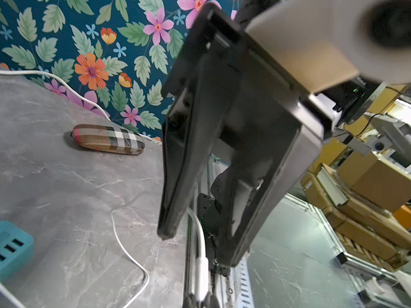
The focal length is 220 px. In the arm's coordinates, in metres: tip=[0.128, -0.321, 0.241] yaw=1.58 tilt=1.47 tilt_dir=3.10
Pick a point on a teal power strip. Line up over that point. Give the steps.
Teal power strip: pixel (2, 241)
Spot straight below the gripper: (204, 306)
Error right in the picture ≈ -0.167 m
Error up in the picture ≈ 0.129 m
Picture right, in the arm's axes = (cos(yaw), sin(yaw)) = (cos(1.58), sin(1.58)) = (-0.009, 1.000)
Picture up, in the arm's axes = (-sin(yaw), cos(yaw)) = (-1.000, -0.009)
Move = error right × picture right + error up × picture up = -0.167 × (-0.009, 1.000) + 0.129 × (-1.000, -0.009) = (-0.127, -0.168) m
Goal = tip + move = (0.128, -0.321) + (-0.127, -0.168) = (0.001, -0.489) m
Distance to move = √((-0.127)² + (-0.168)²) = 0.211 m
Lined up before moving (within 0.02 m)? 0.211 ≥ 0.02, so no
